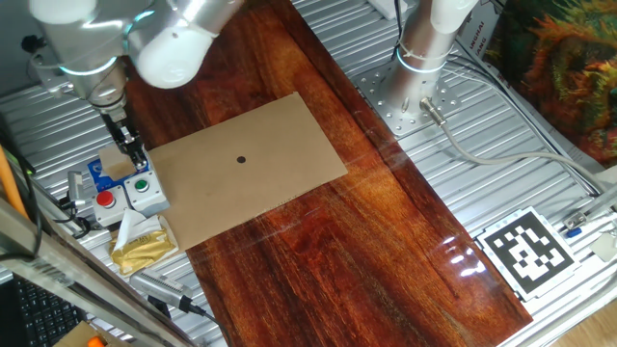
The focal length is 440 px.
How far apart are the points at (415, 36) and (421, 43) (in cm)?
2.2
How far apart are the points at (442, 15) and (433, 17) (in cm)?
2.1
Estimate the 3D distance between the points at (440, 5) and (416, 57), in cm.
17.0
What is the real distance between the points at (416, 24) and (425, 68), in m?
0.12
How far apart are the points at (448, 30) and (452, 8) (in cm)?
7.3
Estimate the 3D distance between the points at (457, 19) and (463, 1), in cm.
5.2
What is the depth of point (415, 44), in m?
1.02
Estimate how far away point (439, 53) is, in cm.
103.1
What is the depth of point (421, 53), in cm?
103.0
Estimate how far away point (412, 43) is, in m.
1.02
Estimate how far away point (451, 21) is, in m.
0.94
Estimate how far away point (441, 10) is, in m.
0.90
